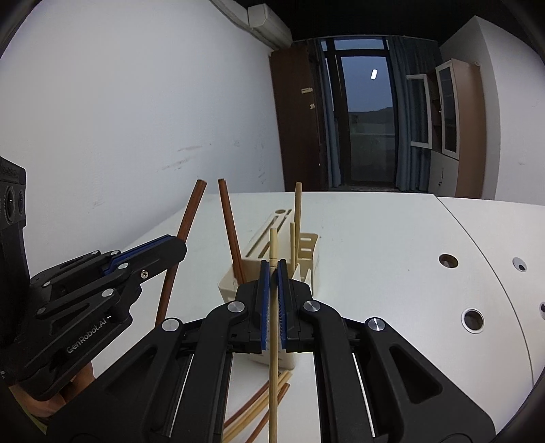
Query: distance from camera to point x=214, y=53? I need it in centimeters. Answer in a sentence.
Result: The camera is separated from point x=214, y=53 by 105.9 cm.
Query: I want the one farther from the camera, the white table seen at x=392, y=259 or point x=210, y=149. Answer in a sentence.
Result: Measured from the camera, the farther of the white table seen at x=392, y=259 and point x=210, y=149 is point x=210, y=149.
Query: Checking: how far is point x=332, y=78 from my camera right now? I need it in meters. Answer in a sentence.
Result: The range from the camera to point x=332, y=78 is 2.477 m.
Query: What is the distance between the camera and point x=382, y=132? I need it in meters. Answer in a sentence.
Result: The camera sees point x=382, y=132 at a depth of 2.563 m.
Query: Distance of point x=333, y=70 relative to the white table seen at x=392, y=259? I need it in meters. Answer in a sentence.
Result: The actual distance between the white table seen at x=392, y=259 and point x=333, y=70 is close to 3.050 m.
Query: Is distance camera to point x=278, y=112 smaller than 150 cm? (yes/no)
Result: no
